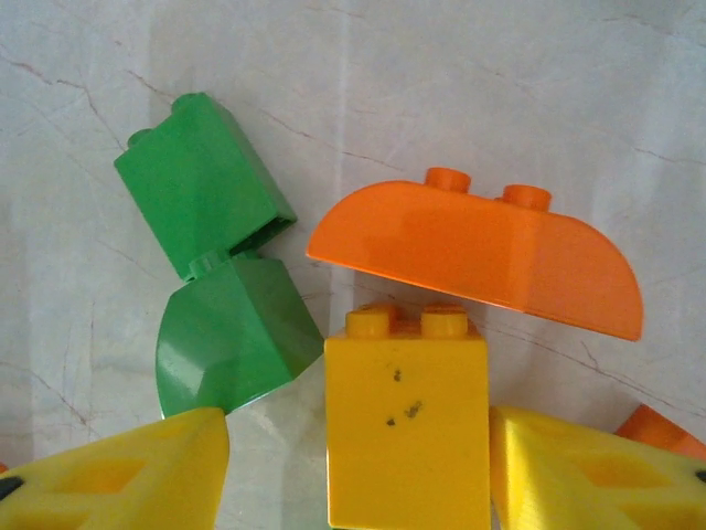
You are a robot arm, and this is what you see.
If this photo were rotated 180 degrees, which would then sit nearer the bottom edge, the orange arched plastic brick at pixel (474, 260) or the yellow square plastic brick at pixel (406, 425)?
=> The orange arched plastic brick.
If a horizontal line swept down the image from its top edge, which would it touch first, the orange arched plastic brick at pixel (474, 260) or the yellow square plastic brick at pixel (406, 425)?
=> The orange arched plastic brick.
